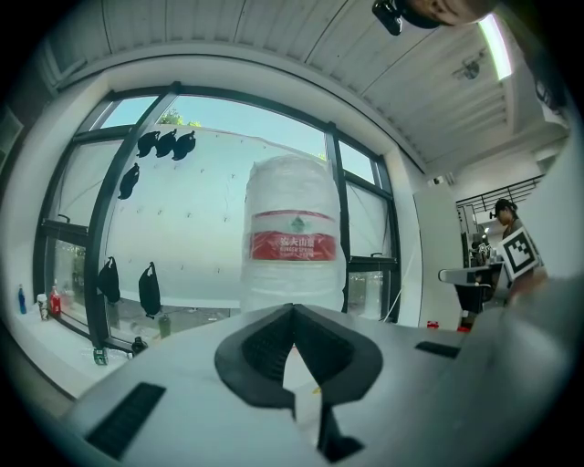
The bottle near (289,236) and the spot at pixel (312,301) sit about 5.5 inches from each other.
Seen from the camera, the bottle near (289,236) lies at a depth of 10.4 inches.
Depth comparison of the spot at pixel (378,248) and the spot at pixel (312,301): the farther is the spot at pixel (378,248).
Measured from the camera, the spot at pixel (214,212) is 31.7 inches away.
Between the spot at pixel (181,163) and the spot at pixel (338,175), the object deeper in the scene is the spot at pixel (338,175).
